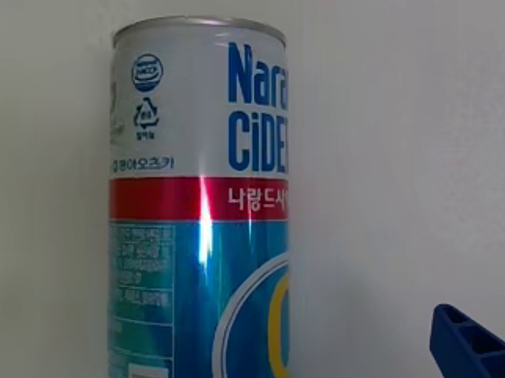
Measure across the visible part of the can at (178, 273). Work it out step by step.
Physical size ≈ 4.8 cm
Opposite edges: (110, 273), (287, 273)
Apparent size = 287 − 110 = 177 px
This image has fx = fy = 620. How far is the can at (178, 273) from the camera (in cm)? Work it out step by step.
Distance = focal length × physical size / apparent size = 620 × 4.8 / 177 = 16.8 cm
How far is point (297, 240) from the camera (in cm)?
19.9
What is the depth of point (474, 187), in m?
0.187
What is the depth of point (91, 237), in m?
0.214
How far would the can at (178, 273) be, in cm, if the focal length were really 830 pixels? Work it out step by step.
Distance = focal length × physical size / apparent size = 830 × 4.8 / 177 = 22.5 cm
